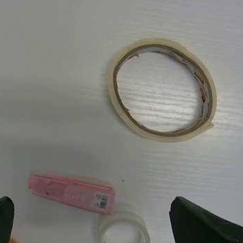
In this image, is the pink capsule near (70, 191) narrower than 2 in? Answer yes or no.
Yes.
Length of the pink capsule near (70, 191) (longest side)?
3.2 in.
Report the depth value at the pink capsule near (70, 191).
10.0 in.
